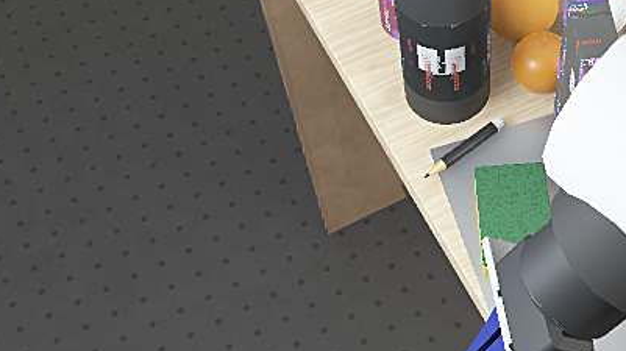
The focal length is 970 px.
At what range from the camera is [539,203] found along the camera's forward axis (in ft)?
2.859

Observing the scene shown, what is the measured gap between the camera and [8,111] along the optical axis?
216.6 cm

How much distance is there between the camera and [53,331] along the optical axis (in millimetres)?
1887

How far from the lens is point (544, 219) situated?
2.831 ft

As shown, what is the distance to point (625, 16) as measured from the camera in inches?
37.33

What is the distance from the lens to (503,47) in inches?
39.42

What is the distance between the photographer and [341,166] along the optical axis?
172.7cm

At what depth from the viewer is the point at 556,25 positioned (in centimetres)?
100.6

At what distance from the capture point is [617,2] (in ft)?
3.076

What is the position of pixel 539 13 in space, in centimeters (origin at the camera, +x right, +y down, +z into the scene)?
(22.7, -16.2, 94.7)

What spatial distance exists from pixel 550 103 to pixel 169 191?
3.851 ft

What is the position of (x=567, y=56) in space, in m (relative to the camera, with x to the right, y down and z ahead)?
(0.223, -0.103, 0.828)

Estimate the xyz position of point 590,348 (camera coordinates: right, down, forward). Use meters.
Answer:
(0.145, 0.091, 0.501)
